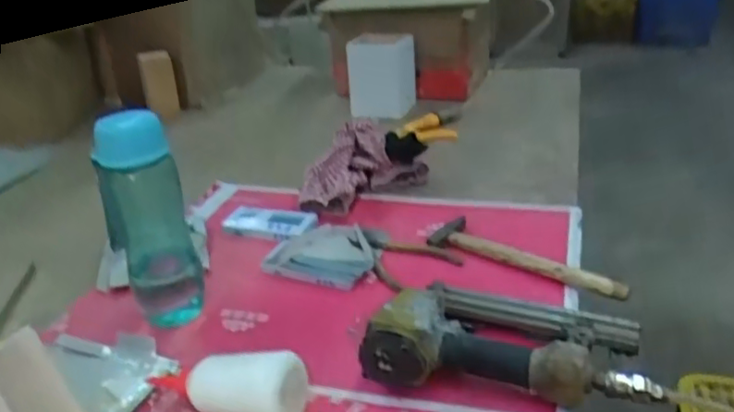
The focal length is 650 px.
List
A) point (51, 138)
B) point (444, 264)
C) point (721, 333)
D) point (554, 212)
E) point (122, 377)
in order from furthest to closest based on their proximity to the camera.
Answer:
point (721, 333) > point (51, 138) > point (554, 212) > point (444, 264) > point (122, 377)

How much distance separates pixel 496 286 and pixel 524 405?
227 mm

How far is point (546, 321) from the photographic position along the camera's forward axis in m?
0.64

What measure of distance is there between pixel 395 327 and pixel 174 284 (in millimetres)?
292

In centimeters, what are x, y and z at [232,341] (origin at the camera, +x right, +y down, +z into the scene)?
(-14.8, 15.0, 72.0)

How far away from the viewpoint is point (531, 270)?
76.0cm

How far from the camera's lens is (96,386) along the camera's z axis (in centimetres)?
64.6

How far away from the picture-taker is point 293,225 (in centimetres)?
88.6

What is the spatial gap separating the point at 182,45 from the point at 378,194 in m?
0.67

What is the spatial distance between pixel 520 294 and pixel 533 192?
33.3 cm

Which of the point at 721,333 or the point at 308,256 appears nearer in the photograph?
the point at 308,256

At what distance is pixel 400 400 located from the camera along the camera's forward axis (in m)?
0.58

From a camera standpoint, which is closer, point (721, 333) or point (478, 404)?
point (478, 404)

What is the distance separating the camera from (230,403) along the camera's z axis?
56.3cm

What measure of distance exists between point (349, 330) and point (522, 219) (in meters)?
0.38

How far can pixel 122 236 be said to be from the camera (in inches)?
28.46

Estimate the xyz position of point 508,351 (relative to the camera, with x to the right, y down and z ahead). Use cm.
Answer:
(12.5, 12.8, 57.4)

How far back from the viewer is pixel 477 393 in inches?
22.58

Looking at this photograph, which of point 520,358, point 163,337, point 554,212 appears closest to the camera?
point 520,358

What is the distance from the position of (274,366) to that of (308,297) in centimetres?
20.6

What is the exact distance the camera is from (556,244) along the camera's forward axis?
3.272 ft

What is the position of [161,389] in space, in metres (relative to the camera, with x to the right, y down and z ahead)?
(-0.196, 0.175, 0.623)

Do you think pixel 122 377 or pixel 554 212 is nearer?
pixel 122 377
